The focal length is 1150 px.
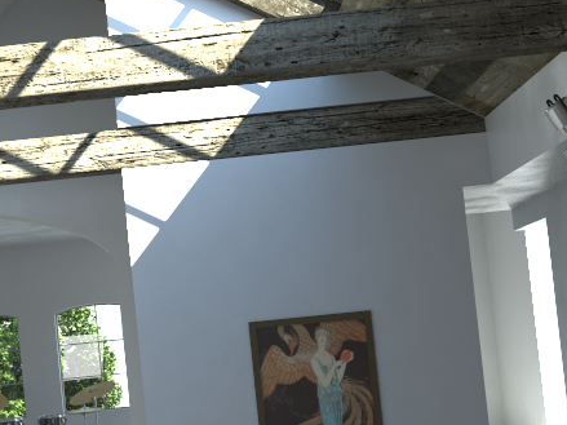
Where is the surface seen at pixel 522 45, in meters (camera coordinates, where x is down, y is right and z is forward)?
(-0.71, 1.03, 5.18)

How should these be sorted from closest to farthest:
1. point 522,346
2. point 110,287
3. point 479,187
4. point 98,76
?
point 98,76
point 479,187
point 522,346
point 110,287

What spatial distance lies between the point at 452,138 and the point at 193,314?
1892mm

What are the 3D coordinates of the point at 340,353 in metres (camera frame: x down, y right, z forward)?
(0.85, 0.34, 6.90)

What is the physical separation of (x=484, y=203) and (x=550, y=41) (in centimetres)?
299

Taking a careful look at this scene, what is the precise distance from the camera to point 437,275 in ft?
23.0

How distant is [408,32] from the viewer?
514 cm

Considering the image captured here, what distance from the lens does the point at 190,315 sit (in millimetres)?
6859

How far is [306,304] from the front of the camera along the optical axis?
6922mm

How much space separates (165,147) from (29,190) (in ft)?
5.31

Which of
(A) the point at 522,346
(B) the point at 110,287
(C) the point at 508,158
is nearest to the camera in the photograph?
(C) the point at 508,158

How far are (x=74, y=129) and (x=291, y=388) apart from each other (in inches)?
105

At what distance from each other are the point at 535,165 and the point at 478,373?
130 centimetres

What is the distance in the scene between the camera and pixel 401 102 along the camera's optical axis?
7.15 metres

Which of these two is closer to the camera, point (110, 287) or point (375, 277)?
point (375, 277)

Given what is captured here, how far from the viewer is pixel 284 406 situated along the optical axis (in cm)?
683

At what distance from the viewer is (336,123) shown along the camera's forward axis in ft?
23.3

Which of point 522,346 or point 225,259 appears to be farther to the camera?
point 522,346

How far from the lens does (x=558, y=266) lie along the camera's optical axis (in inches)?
303

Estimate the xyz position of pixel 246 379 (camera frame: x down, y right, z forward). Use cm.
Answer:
(100, -22, 683)

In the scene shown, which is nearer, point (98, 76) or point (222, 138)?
point (98, 76)

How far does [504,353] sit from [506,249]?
125 cm

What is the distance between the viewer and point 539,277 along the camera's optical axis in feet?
39.3
